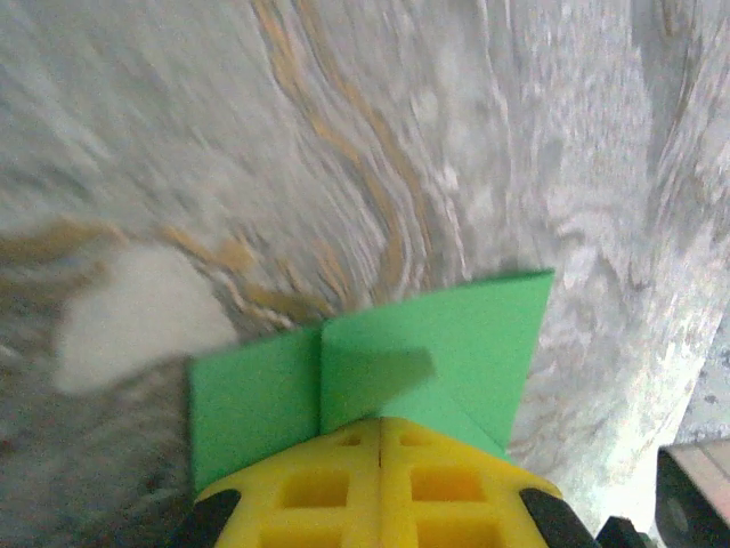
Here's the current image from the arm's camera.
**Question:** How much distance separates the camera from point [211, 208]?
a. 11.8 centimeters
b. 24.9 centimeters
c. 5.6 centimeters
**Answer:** c

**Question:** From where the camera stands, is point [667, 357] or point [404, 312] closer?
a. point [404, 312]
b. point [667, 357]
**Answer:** a

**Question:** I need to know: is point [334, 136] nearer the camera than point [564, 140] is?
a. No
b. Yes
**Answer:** b

